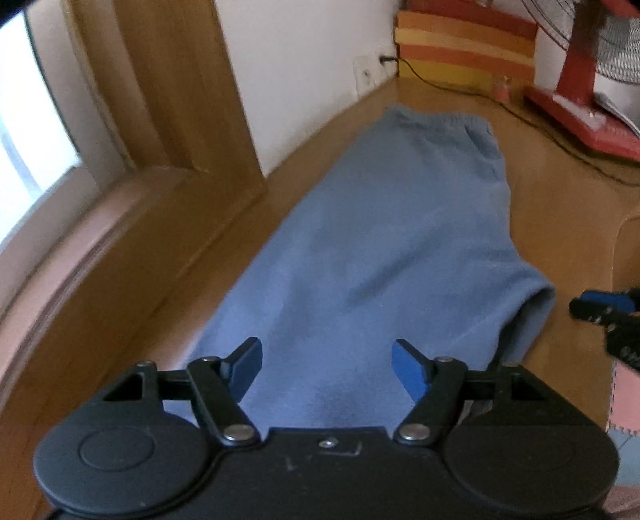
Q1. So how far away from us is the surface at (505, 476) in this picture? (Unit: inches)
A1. 1.6

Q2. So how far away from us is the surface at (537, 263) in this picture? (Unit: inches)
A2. 8.1

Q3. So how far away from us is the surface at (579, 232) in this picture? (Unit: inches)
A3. 8.6

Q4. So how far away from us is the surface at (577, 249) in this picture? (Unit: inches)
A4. 8.1

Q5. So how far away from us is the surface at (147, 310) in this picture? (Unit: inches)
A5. 9.4

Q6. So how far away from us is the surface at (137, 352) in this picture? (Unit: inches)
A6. 8.4

